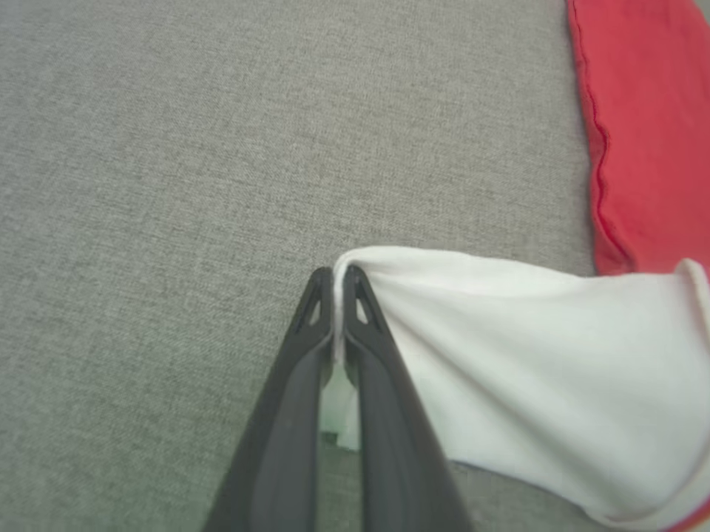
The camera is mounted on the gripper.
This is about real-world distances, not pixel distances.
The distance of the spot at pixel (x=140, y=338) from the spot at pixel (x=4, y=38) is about 168 mm.
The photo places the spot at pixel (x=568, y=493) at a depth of 109 mm.
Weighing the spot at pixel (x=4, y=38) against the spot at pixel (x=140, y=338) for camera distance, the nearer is the spot at pixel (x=140, y=338).
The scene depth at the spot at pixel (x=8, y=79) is 134 mm.
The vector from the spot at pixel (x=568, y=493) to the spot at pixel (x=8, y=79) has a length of 257 mm.
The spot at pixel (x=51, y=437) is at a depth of 91 mm.
